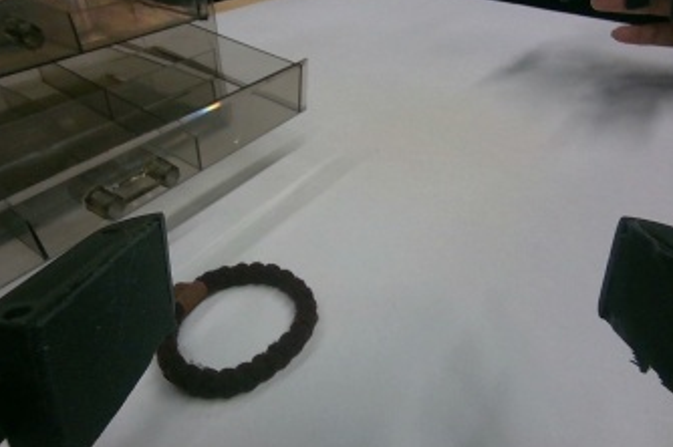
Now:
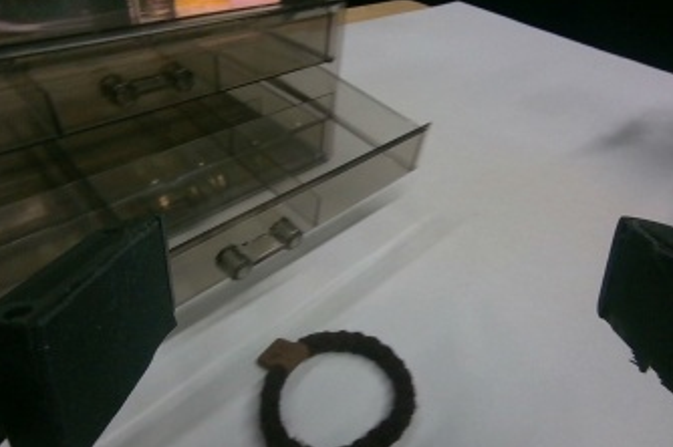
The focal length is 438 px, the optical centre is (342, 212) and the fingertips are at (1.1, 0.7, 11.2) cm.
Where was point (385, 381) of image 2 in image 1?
[289, 303]
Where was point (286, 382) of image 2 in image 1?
[185, 321]
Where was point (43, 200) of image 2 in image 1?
out of view
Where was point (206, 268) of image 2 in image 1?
[78, 213]
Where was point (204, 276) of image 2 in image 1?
[78, 222]
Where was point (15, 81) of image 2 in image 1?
out of view
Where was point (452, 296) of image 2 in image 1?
[354, 221]
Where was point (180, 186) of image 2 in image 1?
[57, 152]
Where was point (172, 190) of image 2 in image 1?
[48, 157]
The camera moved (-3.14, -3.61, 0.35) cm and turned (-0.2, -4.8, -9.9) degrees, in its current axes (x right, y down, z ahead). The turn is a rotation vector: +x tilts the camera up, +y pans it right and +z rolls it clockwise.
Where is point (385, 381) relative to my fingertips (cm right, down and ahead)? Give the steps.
Same point in image 1: (289, 303)
Lens distortion: small
With the camera's turn undone = (289, 303) rotated by (0.2, 4.8, 9.9) degrees = (311, 293)
Shift in y = 293 - 381 = -88 px
Pixels from centre = 293 - 212 = 81 px
Depth = (focal length · move down - pixels from centre · move ahead) / shift = (438 · (-3.61) - 81 · 0.35) / (-88) = (-1581.18 - 28.35) / (-88) = -1609.53 / (-88) = 18.3 cm
Right of the camera = (x - centre x) · depth / focal length = (385 - 342) · 18.3 / 438 = 1.8 cm
Down from the camera = (y - centre y) · depth / focal length = (381 - 212) · 18.3 / 438 = 7.1 cm
From the fingertips = (right, down, depth) - fingertips = (1.8, 7.1, 18.3) - (1.1, 0.7, 11.2) = (0.7, 6.4, 7.1) cm
Would closing now pinch that exact spot? no
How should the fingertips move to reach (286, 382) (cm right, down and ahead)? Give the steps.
Same point in image 1: (185, 321)
Lens distortion: small
With the camera's turn undone = (185, 321) rotated by (0.2, 4.8, 9.9) degrees = (210, 292)
Shift in y = 292 - 382 = -90 px
Pixels from centre = 292 - 212 = 80 px
Depth = (focal length · move down - pixels from centre · move ahead) / shift = (438 · (-3.61) - 80 · 0.35) / (-90) = (-1581.18 - 28) / (-90) = -1609.18 / (-90) = 17.9 cm
Right of the camera = (x - centre x) · depth / focal length = (286 - 342) · 17.9 / 438 = -2.3 cm
Down from the camera = (y - centre y) · depth / focal length = (382 - 212) · 17.9 / 438 = 6.9 cm
From the fingertips = (right, down, depth) - fingertips = (-2.3, 6.9, 17.9) - (1.1, 0.7, 11.2) = (-3.4, 6.2, 6.7) cm
Would closing now pinch that exact spot? no
